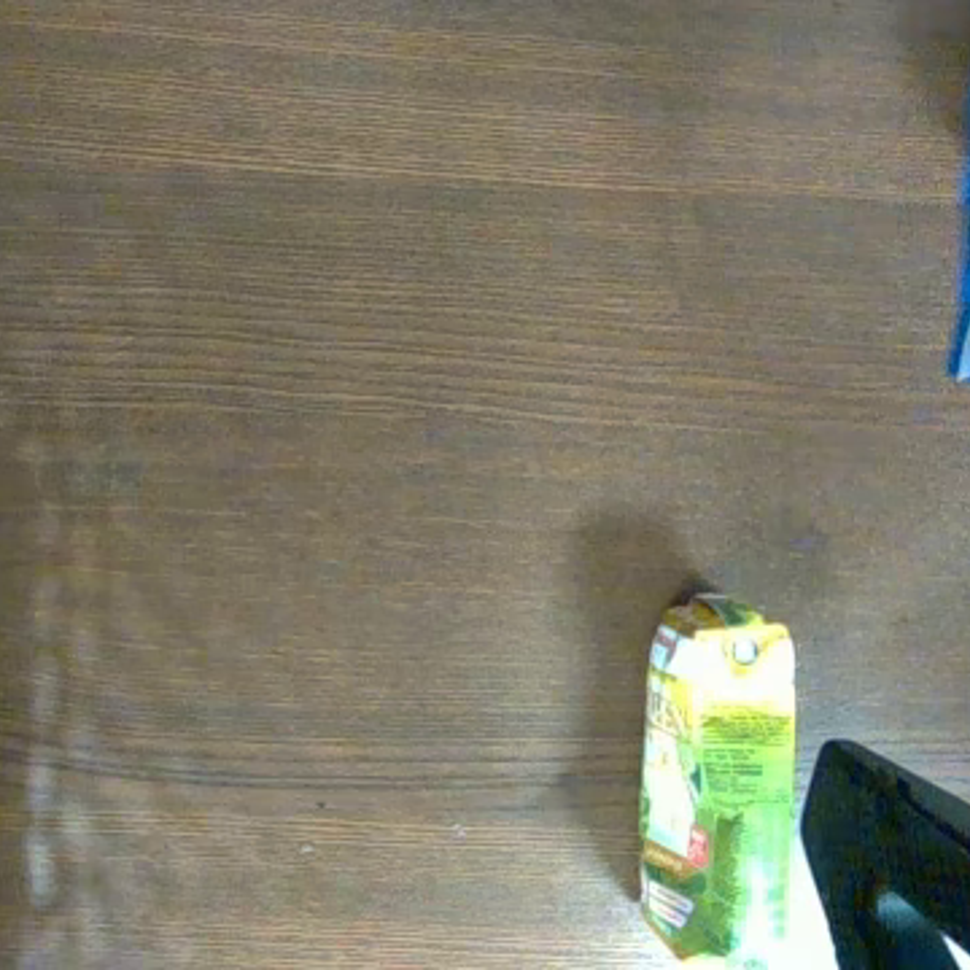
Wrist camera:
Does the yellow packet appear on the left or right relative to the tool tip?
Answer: Right
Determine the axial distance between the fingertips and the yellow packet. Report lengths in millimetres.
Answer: 180 mm
